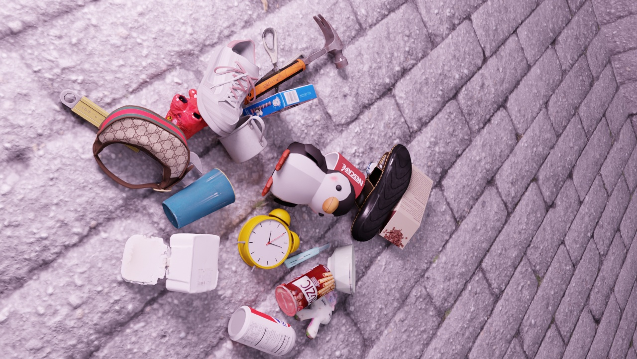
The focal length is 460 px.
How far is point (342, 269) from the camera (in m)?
1.048
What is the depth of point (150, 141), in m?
0.778
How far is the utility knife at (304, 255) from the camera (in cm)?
106.4
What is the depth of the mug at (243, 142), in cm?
92.5
